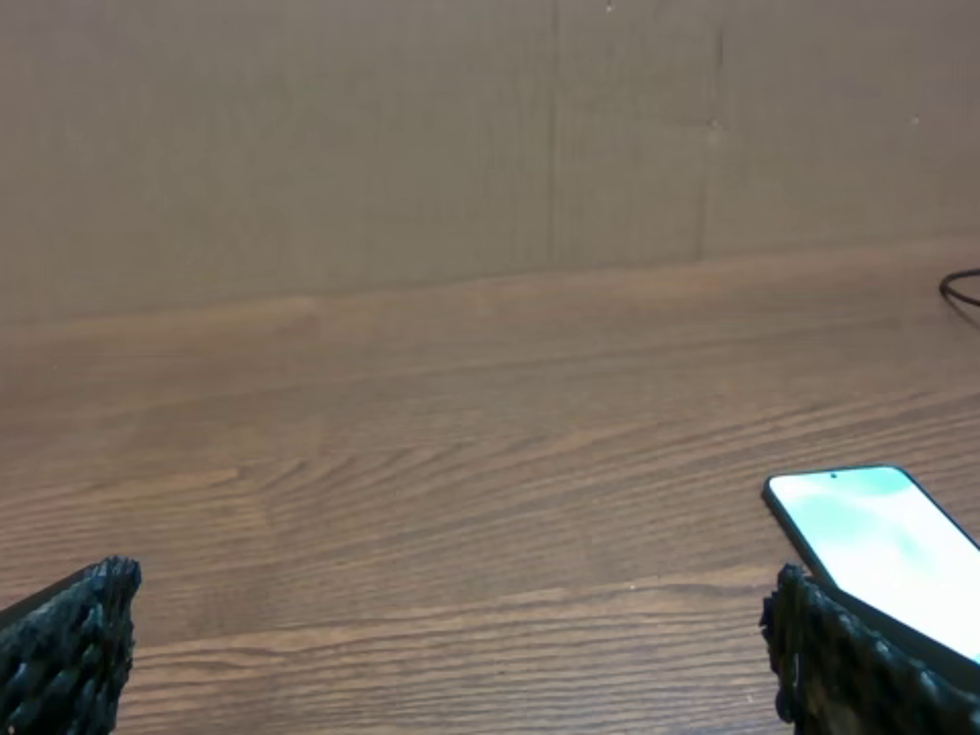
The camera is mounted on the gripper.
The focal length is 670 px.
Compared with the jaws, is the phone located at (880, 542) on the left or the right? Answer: Right.
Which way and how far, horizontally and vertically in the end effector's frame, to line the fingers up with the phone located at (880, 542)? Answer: 0.195m to the right, 0.135m down.
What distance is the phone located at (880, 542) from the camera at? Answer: 0.307m.
